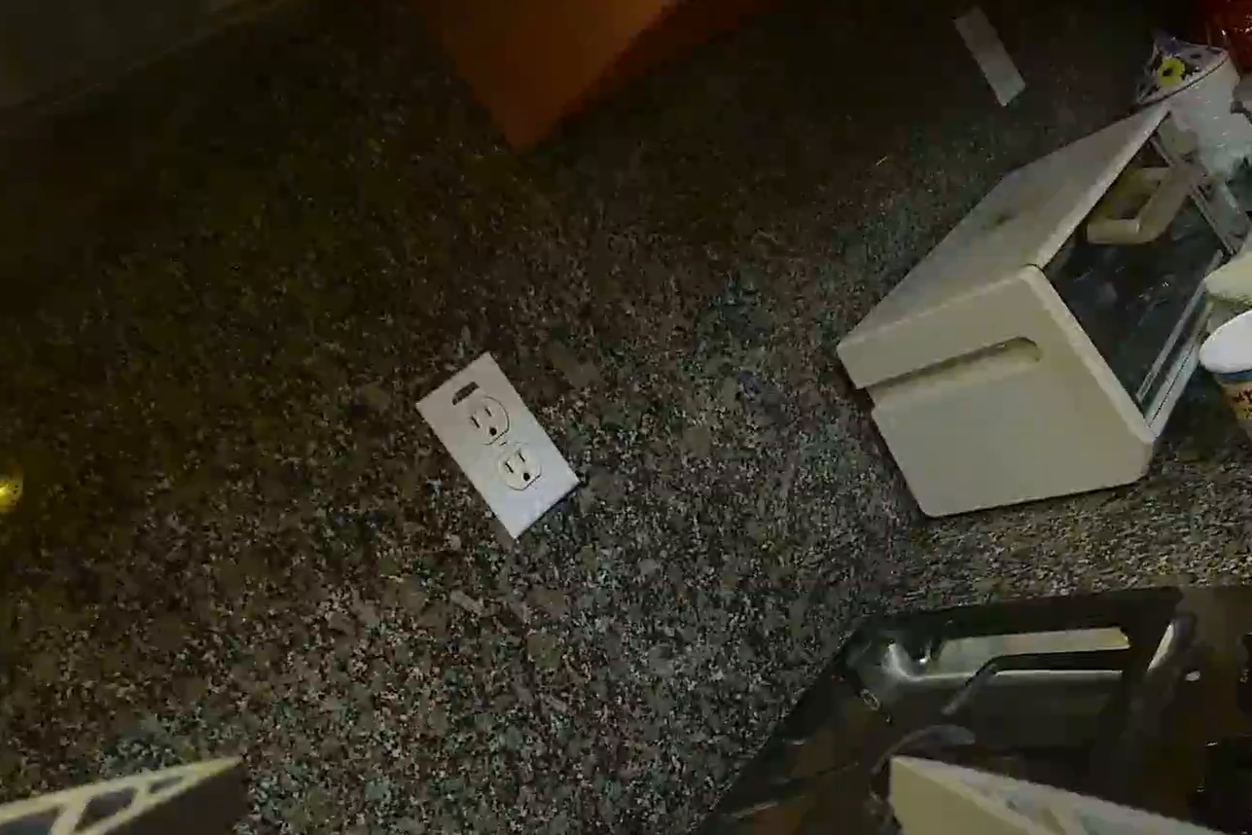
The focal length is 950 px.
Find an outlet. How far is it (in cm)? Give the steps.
Position in the image: (482, 423)
Edges: (450, 377), (547, 510)
Apparent span = sqrt((547 - 450)^2 + (510 - 377)^2) = 165 px
Physical span: about 11.3 cm
Depth = focal length * physical span / apparent span = 950 * 11.3 / 165 = 65.1 cm
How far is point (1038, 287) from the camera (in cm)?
64.2
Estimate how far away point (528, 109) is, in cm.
65.2
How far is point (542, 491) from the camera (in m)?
0.661
